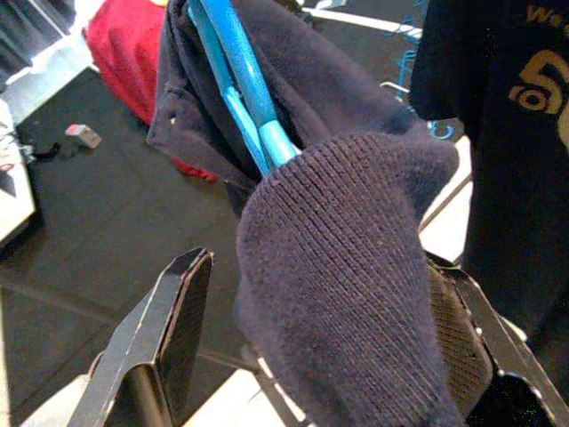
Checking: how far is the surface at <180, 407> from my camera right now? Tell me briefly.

Along the camera's viewing axis, the surface at <180, 407> is 3.0 inches out.

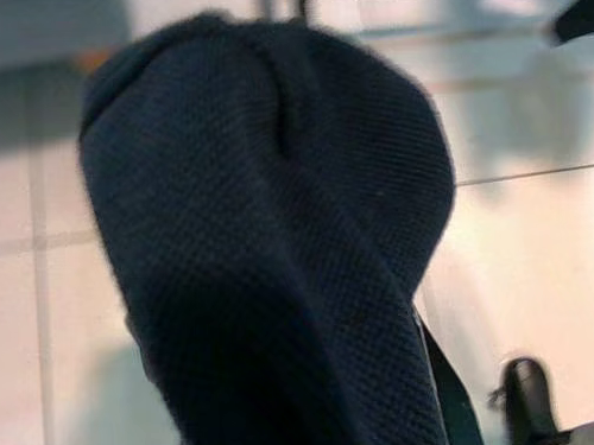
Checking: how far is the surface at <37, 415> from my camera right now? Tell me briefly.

Along the camera's viewing axis, the surface at <37, 415> is 22.4 inches out.

